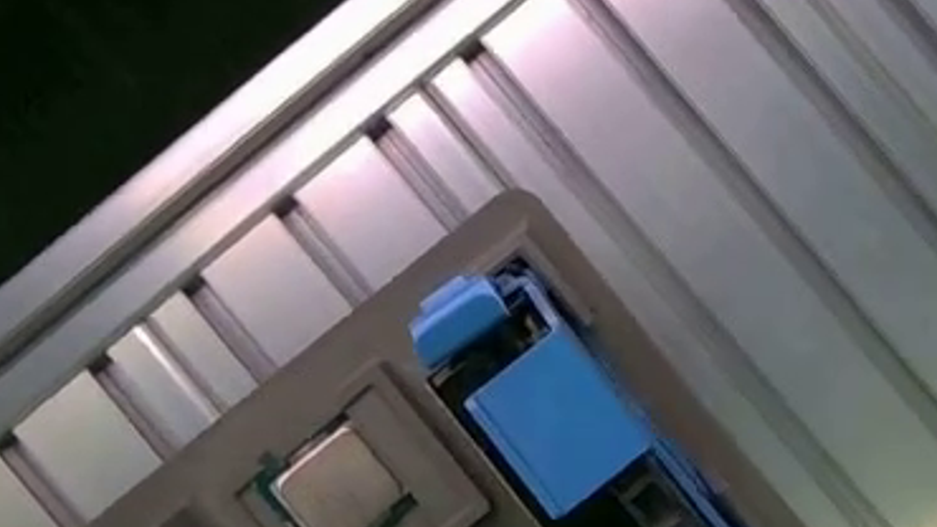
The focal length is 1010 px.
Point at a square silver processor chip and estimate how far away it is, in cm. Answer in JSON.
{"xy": [335, 487], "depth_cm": 30.9}
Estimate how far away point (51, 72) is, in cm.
111.5
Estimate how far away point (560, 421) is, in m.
0.171
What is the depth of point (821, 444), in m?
0.329
